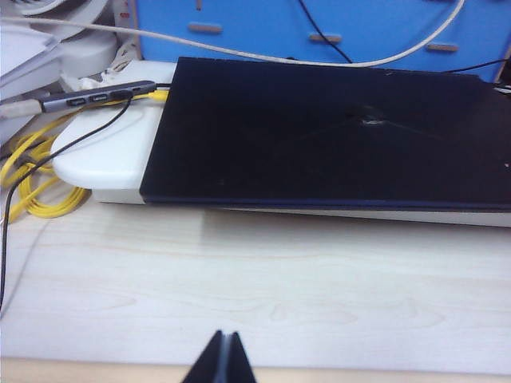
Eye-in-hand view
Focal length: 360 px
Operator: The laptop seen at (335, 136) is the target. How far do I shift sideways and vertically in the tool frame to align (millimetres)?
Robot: Move 67 mm right and 24 mm down.
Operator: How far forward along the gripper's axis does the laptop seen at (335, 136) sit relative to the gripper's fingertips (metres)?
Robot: The laptop seen at (335, 136) is 0.219 m ahead.
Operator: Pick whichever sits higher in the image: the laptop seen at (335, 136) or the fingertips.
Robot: The laptop seen at (335, 136) is higher in the image.
